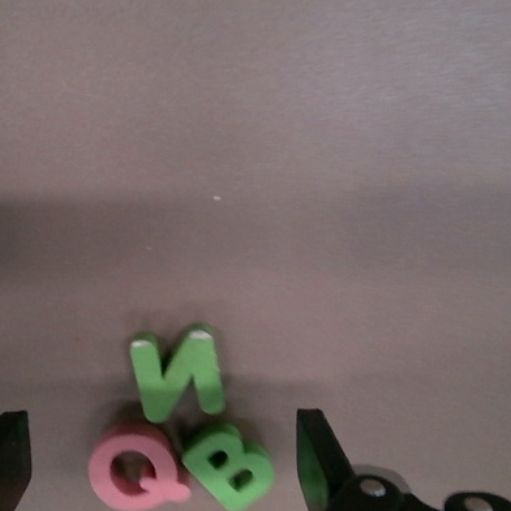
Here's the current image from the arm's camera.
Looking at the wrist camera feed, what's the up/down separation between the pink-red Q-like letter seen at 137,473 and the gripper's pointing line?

3.5 cm down

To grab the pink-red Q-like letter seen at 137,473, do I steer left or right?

left

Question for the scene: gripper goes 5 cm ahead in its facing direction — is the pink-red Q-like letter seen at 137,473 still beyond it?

no

